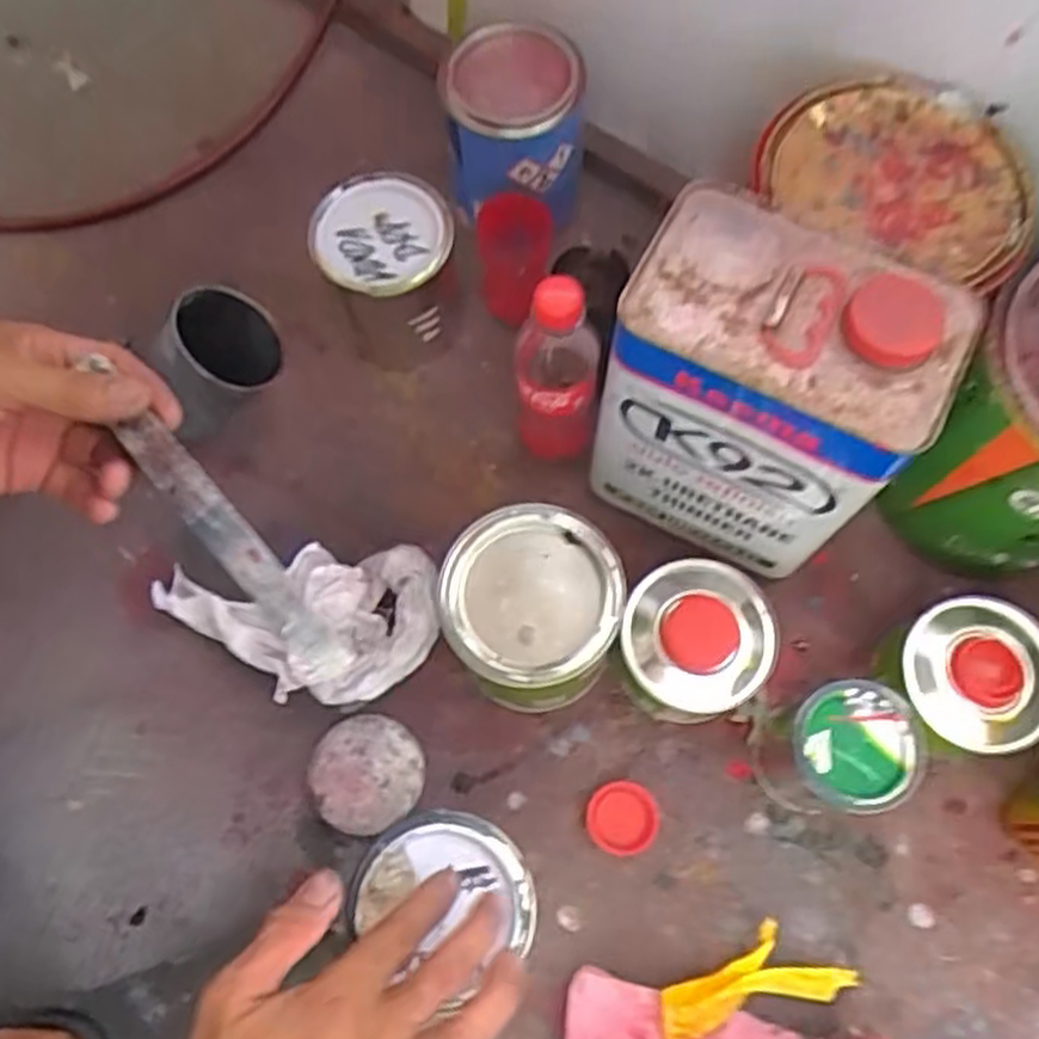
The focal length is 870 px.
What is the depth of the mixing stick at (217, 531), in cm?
43.4
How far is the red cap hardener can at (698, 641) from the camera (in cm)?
59.6
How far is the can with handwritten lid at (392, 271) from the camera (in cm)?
69.6
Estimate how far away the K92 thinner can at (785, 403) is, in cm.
53.5
